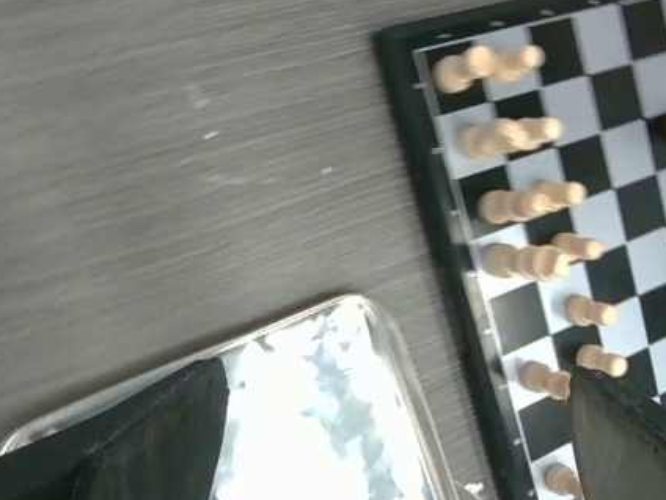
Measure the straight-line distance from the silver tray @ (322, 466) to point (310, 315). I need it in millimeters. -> It's about 76 mm.
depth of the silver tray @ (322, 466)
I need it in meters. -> Looks like 0.332 m.
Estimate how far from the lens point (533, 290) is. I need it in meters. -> Depth: 0.350 m.
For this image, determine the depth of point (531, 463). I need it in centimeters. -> Looks like 35.3 cm.
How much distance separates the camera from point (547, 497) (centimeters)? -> Close to 35.7 cm.
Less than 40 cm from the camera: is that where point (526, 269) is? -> yep
